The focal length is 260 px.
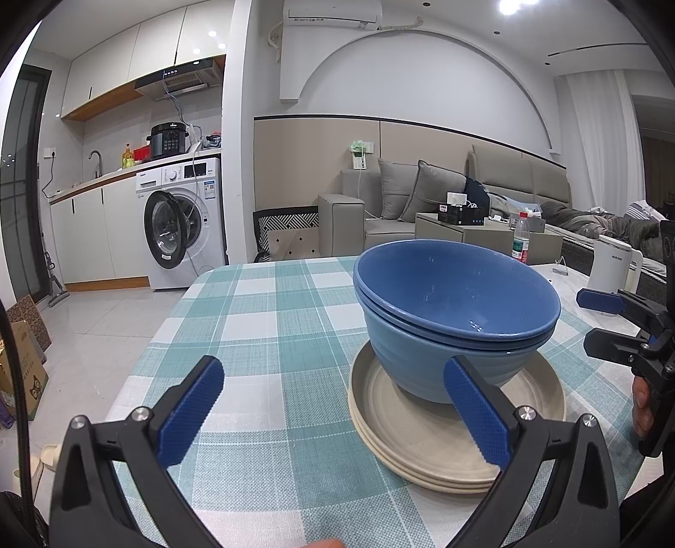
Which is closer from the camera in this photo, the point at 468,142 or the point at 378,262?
the point at 378,262

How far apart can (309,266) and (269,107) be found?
1.880 meters

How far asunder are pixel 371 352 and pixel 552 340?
0.944 feet

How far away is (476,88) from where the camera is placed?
194.0cm

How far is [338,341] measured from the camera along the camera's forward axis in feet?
1.039

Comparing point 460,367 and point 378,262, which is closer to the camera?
point 460,367

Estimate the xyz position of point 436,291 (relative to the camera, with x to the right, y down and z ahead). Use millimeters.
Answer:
(100, 17, 250)

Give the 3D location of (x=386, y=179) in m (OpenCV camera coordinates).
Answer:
(0.368, -0.705, 1.843)

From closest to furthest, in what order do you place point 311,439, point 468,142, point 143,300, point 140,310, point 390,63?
point 311,439 → point 140,310 → point 143,300 → point 390,63 → point 468,142

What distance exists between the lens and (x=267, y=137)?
1859mm

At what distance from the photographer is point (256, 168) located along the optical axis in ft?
6.337

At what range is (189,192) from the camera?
1.374 metres

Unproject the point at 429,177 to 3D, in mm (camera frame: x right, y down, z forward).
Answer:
(602, -635, 1571)

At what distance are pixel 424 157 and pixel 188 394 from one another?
2.437m

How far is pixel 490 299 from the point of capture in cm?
22.4

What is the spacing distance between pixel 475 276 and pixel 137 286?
2.159m

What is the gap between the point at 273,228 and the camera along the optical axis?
6.879 ft

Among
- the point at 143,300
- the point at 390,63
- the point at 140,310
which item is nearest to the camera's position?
the point at 140,310

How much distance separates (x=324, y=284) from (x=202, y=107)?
2169 mm

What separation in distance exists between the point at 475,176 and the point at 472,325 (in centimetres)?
239.1

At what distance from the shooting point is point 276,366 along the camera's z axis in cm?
26.8

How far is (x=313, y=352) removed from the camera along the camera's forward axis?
29.4 cm

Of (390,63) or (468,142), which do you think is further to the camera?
(468,142)
